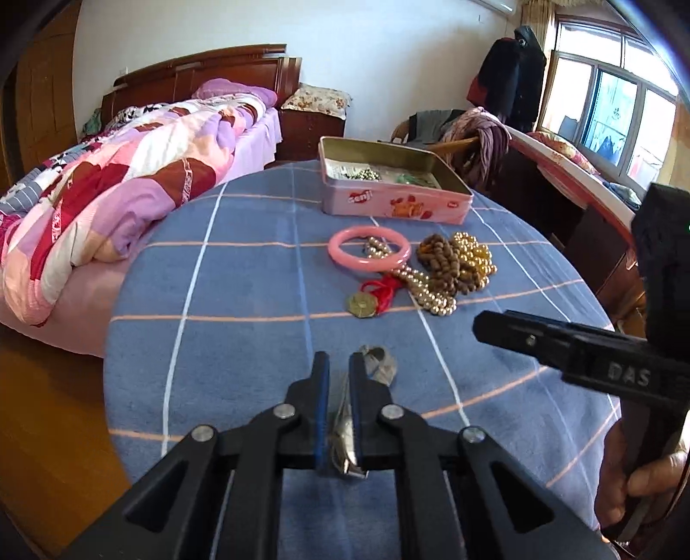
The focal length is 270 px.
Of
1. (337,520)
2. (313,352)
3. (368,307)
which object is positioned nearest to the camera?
(337,520)

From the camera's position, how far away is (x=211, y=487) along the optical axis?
1.89 inches

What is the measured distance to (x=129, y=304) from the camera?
159 millimetres

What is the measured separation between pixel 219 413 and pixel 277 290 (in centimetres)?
10.7

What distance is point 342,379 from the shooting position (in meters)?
0.16

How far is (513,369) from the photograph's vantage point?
17.6 cm

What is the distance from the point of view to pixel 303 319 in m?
0.19

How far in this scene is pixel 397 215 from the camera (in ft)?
1.04

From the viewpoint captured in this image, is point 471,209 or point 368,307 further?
point 471,209

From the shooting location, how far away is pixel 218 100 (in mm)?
1297

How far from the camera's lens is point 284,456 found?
0.06m

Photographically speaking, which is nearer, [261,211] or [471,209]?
[261,211]

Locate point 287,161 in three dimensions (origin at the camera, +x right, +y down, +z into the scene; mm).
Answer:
(-468, -977, 1990)

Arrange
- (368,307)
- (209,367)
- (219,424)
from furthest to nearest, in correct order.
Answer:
(368,307)
(209,367)
(219,424)

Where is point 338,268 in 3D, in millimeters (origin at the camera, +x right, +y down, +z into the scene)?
(-5, -11, 237)

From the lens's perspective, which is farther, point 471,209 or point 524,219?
point 524,219

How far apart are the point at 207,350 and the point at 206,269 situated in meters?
0.08

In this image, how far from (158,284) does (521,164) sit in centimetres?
175.2

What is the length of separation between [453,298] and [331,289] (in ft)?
0.35

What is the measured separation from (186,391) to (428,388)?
6.07 inches

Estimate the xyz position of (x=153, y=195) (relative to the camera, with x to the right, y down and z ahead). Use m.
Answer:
(-0.388, -0.180, 0.417)

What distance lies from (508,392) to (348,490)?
13.7 centimetres

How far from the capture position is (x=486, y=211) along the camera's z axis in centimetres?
38.2
